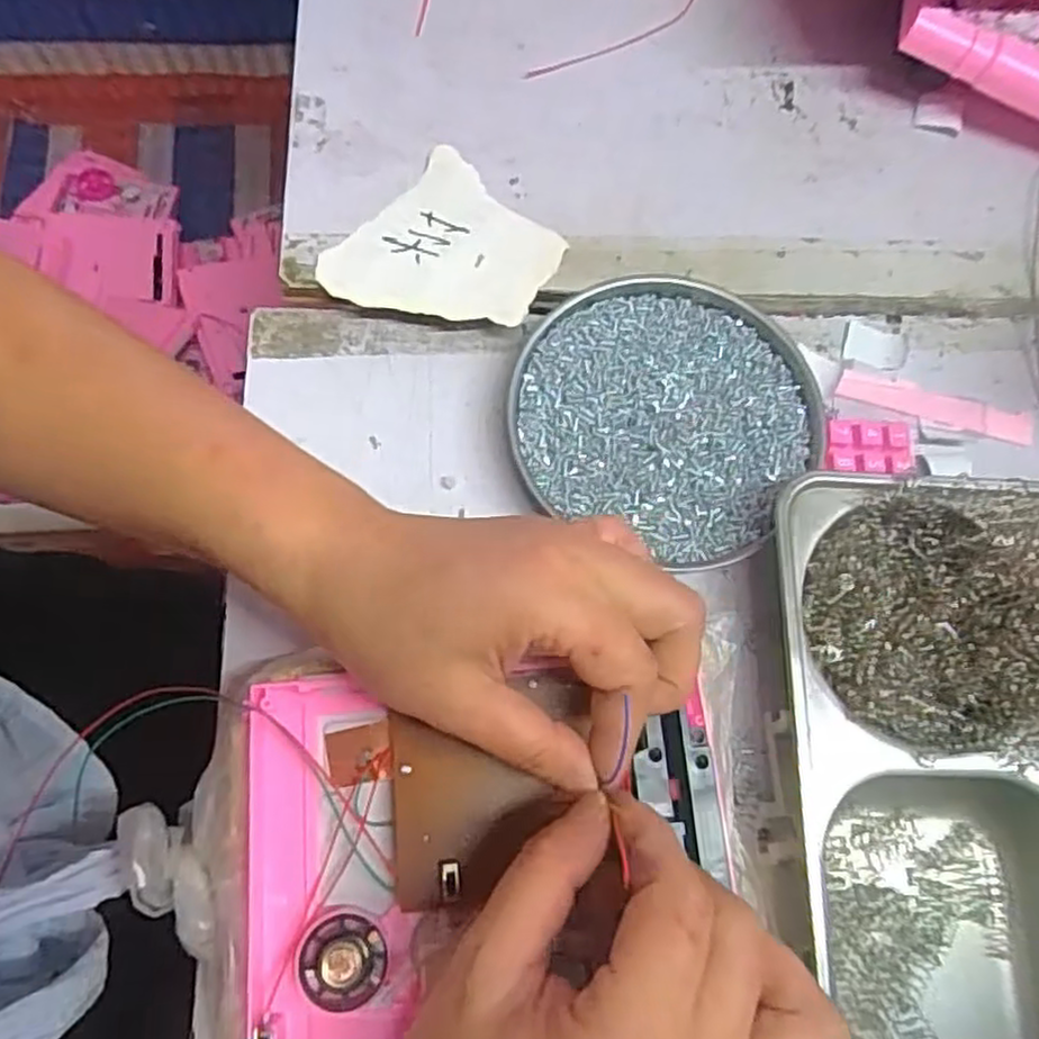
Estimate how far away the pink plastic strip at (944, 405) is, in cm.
37.7
